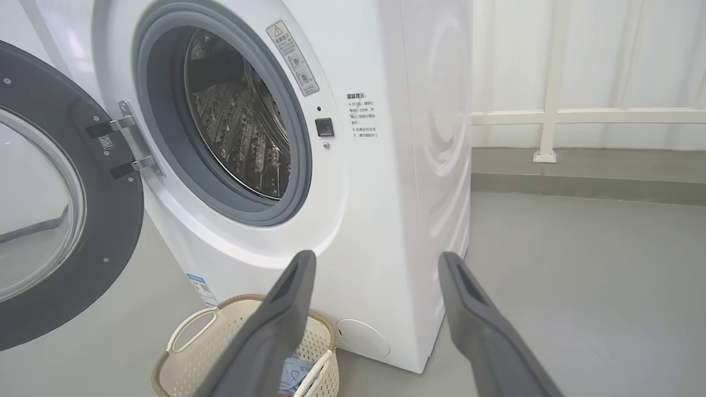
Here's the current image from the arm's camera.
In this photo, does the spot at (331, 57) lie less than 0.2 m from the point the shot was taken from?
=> no
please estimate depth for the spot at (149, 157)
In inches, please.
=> 23.3 in
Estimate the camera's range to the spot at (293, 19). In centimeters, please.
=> 34.0 cm
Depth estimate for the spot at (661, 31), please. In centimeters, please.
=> 84.6 cm
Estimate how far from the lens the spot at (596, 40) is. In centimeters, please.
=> 93.4 cm
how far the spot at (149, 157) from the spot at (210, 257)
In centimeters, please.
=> 21.9 cm
